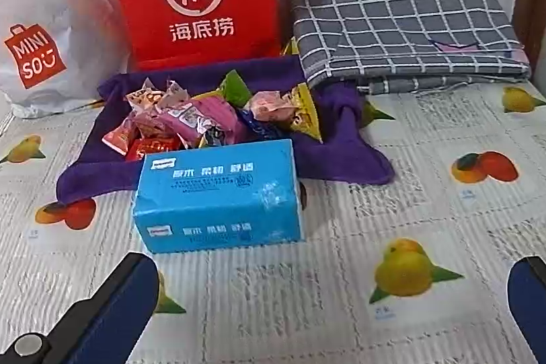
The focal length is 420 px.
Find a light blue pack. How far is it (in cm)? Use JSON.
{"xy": [215, 196], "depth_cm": 35.4}
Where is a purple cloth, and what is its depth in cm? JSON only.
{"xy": [345, 156], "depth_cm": 43.8}
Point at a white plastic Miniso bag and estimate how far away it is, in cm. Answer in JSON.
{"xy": [43, 28], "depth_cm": 46.7}
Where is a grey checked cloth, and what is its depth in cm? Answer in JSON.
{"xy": [405, 28], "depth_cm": 61.5}
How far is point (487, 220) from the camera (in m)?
0.40
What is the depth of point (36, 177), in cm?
45.1
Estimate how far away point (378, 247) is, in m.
0.38
